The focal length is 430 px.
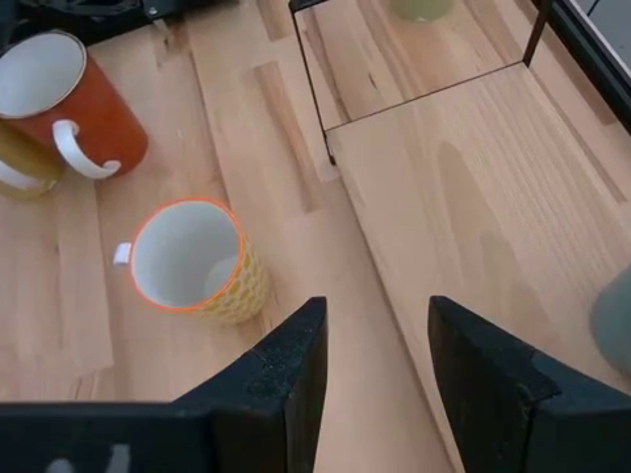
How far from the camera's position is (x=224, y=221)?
0.321m

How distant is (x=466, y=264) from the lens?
325 millimetres

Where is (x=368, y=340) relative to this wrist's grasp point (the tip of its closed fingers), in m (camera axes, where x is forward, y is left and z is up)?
(0.254, -0.028, -0.070)

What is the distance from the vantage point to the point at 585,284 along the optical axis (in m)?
0.302

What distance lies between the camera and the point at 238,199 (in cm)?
43.9

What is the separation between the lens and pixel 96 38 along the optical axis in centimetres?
56.2

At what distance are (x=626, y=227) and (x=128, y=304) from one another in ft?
1.432

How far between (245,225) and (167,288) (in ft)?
0.398

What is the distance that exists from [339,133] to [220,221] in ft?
0.463

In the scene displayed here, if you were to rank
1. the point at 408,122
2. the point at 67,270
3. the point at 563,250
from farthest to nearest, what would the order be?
the point at 67,270 → the point at 408,122 → the point at 563,250

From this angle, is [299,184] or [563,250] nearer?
[563,250]

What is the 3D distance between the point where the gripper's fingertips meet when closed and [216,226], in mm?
247

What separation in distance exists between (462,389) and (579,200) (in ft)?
1.018

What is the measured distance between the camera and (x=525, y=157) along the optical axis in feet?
1.144

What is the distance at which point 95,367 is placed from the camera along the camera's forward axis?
399mm

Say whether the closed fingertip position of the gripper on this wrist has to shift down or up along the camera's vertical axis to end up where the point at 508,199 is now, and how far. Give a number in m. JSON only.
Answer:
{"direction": "up", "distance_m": 0.050}

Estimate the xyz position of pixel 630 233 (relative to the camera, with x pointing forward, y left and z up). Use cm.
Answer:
(30.9, -24.1, 0.3)

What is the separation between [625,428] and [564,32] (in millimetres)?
514

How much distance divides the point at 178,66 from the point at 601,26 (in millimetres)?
1602

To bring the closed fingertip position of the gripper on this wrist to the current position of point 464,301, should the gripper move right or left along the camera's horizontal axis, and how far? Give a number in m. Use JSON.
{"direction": "right", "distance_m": 0.095}

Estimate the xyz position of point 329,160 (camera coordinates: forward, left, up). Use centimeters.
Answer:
(43.7, -1.5, 7.7)

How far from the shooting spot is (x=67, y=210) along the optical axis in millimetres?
472

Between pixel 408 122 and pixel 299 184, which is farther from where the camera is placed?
pixel 299 184

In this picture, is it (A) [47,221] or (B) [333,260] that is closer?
(B) [333,260]

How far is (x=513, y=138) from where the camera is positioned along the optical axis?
0.357 metres

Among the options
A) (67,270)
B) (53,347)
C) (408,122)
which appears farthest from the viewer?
(67,270)

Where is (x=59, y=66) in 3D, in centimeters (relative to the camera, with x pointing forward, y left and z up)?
(40.2, 23.3, 15.6)
